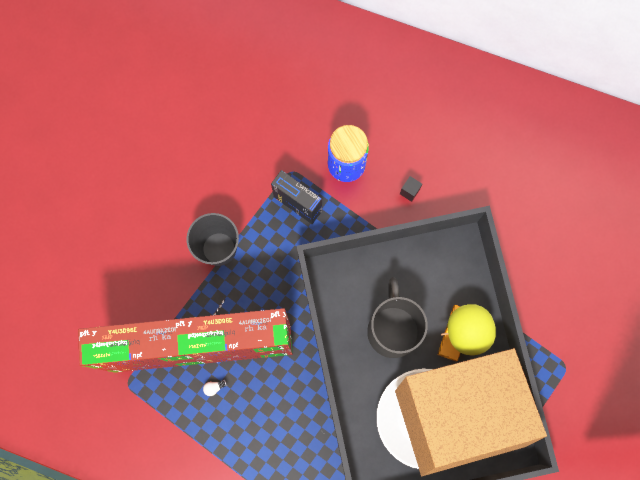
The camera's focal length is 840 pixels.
As the crow flies, the cup seen at (213, 239) to the block seen at (410, 188) is 1 foot.
From the look of it, the box seen at (296, 197) is 4 feet from the camera.
In the real scene, the spot at pixel (30, 262) and the mug seen at (397, 325) are separated by 2 feet, point to point.
From the viewpoint of this photo, the cup seen at (213, 239) is 4 feet away.
